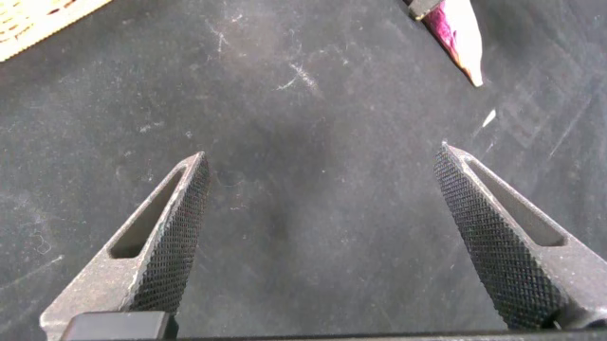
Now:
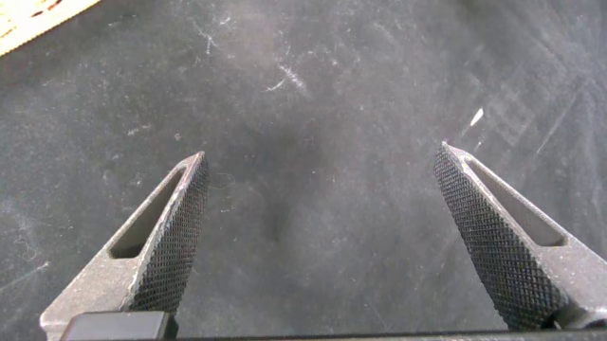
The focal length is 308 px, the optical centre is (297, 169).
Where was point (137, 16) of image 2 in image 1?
[151, 14]
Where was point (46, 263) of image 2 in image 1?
[60, 257]
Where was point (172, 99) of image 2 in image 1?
[183, 97]
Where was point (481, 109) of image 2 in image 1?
[493, 110]
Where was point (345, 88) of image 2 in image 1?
[356, 87]
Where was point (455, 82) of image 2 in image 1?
[467, 83]
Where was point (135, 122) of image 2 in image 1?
[147, 119]
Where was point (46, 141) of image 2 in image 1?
[61, 137]
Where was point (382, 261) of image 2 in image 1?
[391, 262]
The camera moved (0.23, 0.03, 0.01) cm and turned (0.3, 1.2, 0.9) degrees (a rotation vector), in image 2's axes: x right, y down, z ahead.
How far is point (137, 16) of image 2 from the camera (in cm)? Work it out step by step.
Same point in image 1: (151, 14)
Lens distortion: small
Without the rotation = (151, 14) rotated by (-0.3, -1.2, -0.9) degrees = (141, 17)
Shift in x = 141 - 137 = 4 px, too small to triangulate
Depth by eye ≈ 21.4 cm
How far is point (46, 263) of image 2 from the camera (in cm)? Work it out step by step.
Same point in image 1: (60, 257)
Lens distortion: small
Without the rotation = (60, 257) rotated by (-0.3, -1.2, -0.9) degrees = (51, 264)
Shift in x = 51 - 46 = 5 px, too small to triangulate
Depth by eye ≈ 16.3 cm
